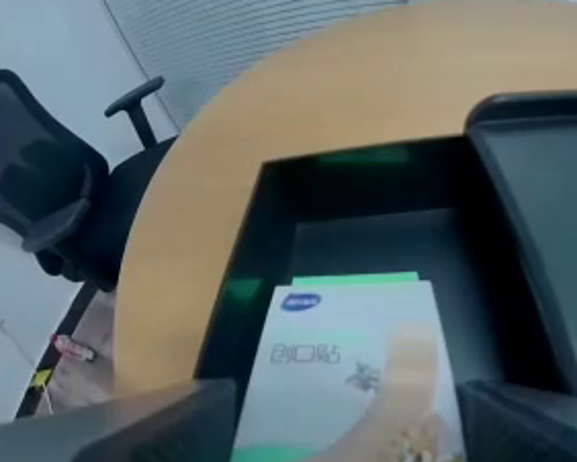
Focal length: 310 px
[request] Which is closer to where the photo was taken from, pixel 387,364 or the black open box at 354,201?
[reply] Pixel 387,364
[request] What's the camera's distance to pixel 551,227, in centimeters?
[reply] 8.5 centimeters
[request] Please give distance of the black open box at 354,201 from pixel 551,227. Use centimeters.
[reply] 10.7 centimeters
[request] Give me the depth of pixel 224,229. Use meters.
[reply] 0.235 meters
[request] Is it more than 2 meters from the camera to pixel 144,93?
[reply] No
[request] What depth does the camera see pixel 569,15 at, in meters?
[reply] 0.352 meters
